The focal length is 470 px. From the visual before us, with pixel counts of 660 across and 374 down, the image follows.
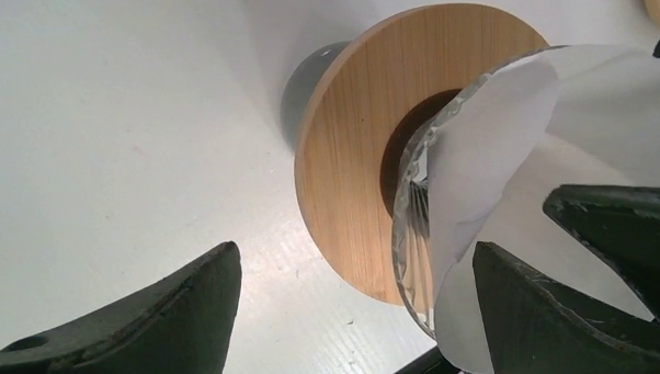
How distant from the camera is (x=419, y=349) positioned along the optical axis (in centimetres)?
39.1

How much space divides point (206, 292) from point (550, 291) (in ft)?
0.26

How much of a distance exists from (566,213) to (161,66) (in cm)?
22.7

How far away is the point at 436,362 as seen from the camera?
0.40m

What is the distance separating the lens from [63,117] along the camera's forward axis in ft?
0.87

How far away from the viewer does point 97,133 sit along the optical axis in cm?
27.3

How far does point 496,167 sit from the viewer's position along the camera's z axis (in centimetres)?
9.9

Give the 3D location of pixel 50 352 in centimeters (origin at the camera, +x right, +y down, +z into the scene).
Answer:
(-3.9, 2.3, 6.8)

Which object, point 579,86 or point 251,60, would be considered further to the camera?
point 251,60

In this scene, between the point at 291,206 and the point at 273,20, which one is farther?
the point at 291,206

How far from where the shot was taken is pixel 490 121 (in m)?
0.10

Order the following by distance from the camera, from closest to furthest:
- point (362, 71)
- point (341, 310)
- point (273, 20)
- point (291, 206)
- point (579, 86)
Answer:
point (579, 86) → point (362, 71) → point (273, 20) → point (291, 206) → point (341, 310)

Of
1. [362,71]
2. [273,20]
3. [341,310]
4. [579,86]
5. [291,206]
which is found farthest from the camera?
[341,310]

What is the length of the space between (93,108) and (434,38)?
7.79 inches

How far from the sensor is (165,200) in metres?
0.29

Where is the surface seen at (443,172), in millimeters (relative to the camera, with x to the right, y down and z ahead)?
(27, -3, 109)

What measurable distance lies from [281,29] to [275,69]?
0.02 m

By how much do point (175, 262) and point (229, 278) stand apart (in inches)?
7.35

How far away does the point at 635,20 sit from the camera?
1.152 feet

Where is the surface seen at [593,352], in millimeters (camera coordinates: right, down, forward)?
(41, 26, 70)

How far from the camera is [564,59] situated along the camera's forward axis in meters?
0.10

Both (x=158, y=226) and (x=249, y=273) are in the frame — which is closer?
(x=158, y=226)

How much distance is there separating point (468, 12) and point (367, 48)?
1.55 inches
